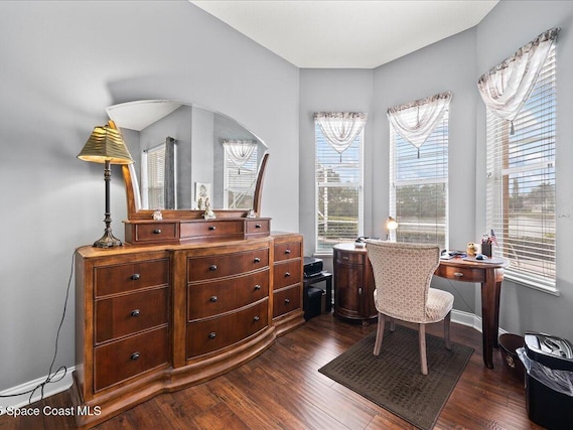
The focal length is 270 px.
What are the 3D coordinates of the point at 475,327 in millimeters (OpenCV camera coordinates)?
(2051, 1222, 2881)

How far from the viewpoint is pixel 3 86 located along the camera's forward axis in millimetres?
1692

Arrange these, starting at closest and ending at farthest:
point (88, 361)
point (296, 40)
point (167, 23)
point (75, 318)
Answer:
point (88, 361), point (75, 318), point (167, 23), point (296, 40)

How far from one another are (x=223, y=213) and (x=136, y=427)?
5.57ft

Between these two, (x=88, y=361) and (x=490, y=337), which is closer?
(x=88, y=361)

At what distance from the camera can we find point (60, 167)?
189cm

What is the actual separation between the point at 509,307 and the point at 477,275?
2.44 ft

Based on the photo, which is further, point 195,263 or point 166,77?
point 166,77

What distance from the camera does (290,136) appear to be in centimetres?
367

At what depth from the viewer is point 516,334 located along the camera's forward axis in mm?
2356

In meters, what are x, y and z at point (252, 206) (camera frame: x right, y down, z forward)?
(-0.38, -0.09, 2.97)

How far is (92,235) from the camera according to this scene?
203cm

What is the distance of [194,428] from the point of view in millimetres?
1565

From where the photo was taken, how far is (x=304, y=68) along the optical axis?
148 inches

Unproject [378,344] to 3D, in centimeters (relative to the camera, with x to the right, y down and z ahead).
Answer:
(81, 114, 234)

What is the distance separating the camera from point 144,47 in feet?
7.43

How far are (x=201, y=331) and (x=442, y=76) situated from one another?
374 centimetres

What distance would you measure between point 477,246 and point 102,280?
3187 mm

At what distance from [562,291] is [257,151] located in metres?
2.93

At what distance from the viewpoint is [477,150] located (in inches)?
114

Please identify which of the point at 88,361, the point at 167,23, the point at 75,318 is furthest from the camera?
the point at 167,23

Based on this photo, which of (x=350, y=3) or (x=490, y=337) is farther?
(x=350, y=3)

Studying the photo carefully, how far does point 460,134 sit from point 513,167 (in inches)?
28.4
